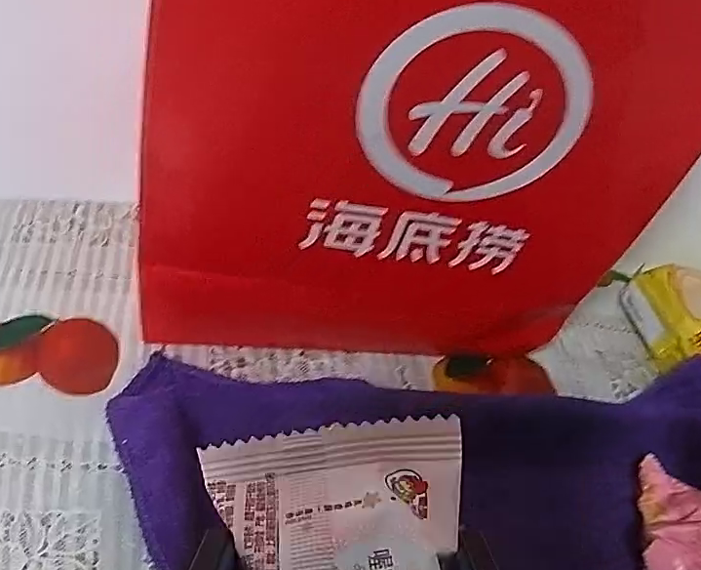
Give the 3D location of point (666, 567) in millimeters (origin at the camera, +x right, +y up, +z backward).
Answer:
(145, -121, -222)

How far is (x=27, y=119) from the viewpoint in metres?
0.30

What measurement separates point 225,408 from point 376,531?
5.46 inches

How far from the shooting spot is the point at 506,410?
267 millimetres

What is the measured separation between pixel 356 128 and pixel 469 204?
59mm

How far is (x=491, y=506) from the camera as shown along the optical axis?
10.14 inches

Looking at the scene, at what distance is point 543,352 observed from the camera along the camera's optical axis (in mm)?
357

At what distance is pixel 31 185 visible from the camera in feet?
1.08

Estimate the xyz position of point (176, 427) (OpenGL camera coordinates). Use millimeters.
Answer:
(-65, -52, -213)

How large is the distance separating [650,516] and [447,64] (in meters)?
0.23

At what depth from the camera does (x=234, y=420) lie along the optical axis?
229 millimetres

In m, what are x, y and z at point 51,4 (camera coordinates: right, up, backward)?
(-0.148, 0.149, -0.255)

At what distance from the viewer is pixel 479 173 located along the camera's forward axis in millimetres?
224

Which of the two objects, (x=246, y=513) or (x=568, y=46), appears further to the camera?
(x=568, y=46)

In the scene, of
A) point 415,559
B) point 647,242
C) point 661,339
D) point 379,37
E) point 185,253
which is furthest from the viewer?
point 647,242

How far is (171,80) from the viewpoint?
18.2 cm

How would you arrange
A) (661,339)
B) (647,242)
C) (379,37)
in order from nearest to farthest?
(379,37)
(661,339)
(647,242)

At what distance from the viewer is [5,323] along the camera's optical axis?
0.27 meters

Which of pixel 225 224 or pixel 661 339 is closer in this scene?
pixel 225 224

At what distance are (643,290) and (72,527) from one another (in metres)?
0.38

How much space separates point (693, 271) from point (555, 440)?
7.90 inches

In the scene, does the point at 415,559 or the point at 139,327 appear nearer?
the point at 415,559

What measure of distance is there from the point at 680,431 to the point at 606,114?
0.645 feet
